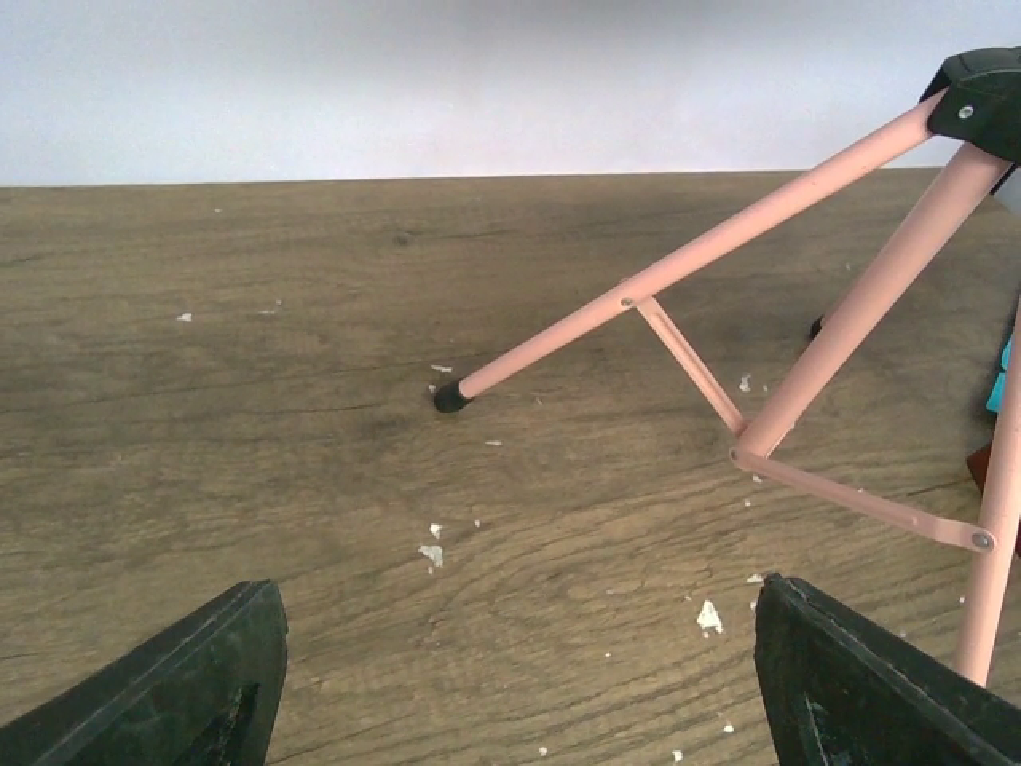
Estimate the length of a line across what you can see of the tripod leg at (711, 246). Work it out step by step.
True span ≈ 30.1 cm
Endpoints: (439, 408), (928, 119)
Apparent span = √((928 - 439)² + (408 - 119)²) = 568 px
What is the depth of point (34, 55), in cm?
43.5
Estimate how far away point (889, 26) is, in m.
0.609
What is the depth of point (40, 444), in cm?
36.1
